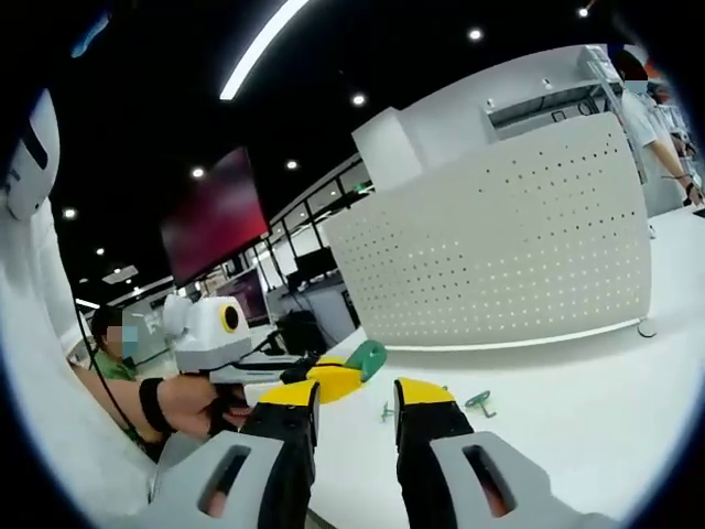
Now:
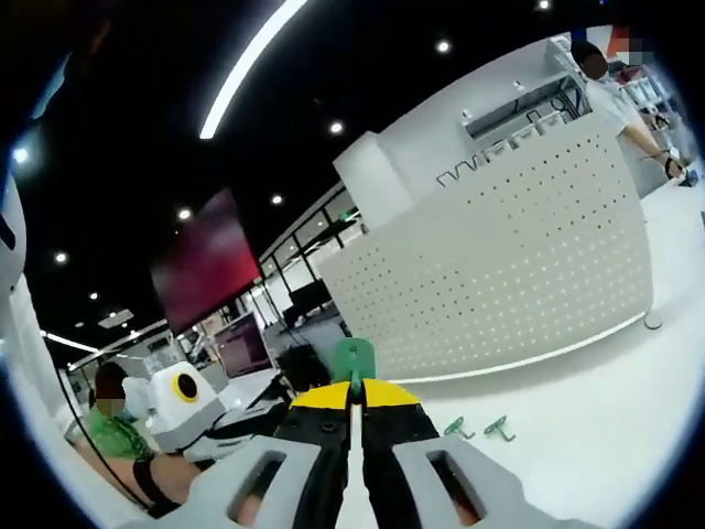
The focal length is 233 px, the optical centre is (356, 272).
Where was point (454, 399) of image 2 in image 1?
[441, 370]
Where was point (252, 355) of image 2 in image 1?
[252, 310]
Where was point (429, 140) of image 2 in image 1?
[450, 123]
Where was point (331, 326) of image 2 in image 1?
[332, 294]
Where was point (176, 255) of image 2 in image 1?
[187, 208]
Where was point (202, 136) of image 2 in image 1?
[222, 97]
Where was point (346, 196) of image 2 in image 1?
[362, 168]
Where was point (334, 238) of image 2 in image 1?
[345, 208]
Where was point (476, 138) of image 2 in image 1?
[498, 127]
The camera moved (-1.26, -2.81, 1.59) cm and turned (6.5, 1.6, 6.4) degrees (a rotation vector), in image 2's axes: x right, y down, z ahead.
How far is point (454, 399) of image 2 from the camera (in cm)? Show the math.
Match in image 1: (441, 370)
Lens distortion: too large to triangulate
Depth by eye ~ 38.5 cm
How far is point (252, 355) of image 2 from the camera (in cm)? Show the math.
Match in image 1: (252, 310)
Lens distortion: too large to triangulate
Depth by eye ~ 77.9 cm
